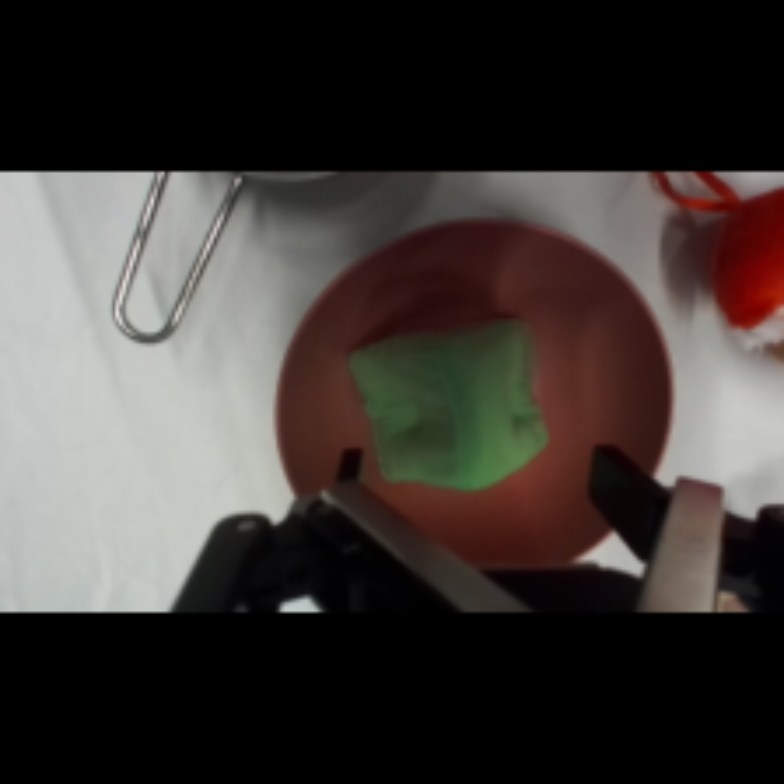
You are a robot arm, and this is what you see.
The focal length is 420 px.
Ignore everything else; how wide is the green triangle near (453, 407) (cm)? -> Roughly 8.3 cm
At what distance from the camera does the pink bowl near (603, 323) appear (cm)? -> Roughly 19.5 cm
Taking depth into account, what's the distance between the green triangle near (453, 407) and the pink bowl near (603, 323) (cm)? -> Roughly 7.9 cm
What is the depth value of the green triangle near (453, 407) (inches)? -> Roughly 8.1 in
